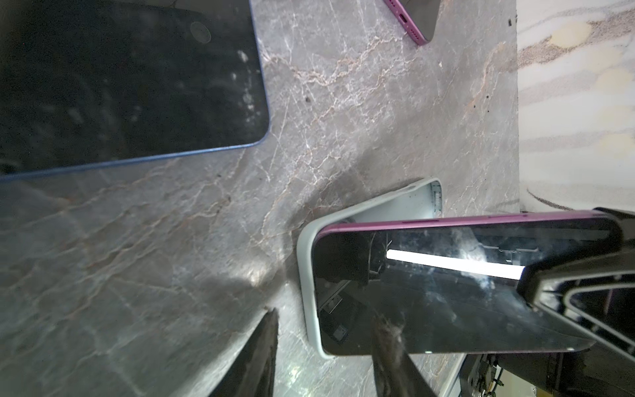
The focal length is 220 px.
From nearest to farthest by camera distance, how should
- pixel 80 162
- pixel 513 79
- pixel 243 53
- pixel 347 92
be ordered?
pixel 80 162, pixel 243 53, pixel 347 92, pixel 513 79

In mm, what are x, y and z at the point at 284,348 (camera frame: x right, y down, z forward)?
(-21, 75, 116)

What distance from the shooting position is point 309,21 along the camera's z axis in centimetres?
11.5

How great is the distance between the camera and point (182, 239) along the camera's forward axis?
0.085 metres

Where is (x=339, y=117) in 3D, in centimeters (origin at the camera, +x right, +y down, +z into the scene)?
(0.8, -4.3, 13.1)

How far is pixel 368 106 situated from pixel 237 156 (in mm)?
92

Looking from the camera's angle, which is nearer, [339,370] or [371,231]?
[371,231]

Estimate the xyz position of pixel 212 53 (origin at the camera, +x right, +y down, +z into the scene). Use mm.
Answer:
(-41, -49, 81)

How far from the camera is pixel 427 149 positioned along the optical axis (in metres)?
0.196

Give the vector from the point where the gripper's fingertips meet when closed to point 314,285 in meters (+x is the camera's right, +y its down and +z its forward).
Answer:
(-0.005, -0.009, 0.017)

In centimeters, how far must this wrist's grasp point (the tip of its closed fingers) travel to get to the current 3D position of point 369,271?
3.1

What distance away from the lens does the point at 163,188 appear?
8.1cm

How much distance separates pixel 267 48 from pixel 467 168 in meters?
0.246

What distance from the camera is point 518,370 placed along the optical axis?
0.276m

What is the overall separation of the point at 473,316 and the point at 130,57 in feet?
0.561

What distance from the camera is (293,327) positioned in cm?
11.9

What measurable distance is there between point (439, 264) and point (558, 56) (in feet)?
1.726

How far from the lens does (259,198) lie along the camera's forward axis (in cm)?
10.3

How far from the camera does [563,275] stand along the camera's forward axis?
10.1cm

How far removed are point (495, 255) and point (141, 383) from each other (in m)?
0.154

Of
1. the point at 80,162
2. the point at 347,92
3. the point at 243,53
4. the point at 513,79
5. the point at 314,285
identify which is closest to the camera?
the point at 80,162

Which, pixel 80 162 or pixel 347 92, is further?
pixel 347 92

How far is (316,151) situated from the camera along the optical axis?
0.122m

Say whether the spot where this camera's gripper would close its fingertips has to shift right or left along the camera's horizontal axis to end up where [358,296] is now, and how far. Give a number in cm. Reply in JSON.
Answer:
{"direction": "right", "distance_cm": 1.7}

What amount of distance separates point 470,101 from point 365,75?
0.179 meters

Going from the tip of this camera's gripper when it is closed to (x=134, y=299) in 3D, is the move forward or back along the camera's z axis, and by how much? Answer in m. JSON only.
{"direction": "back", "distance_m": 0.017}

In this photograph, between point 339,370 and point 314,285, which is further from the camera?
point 339,370
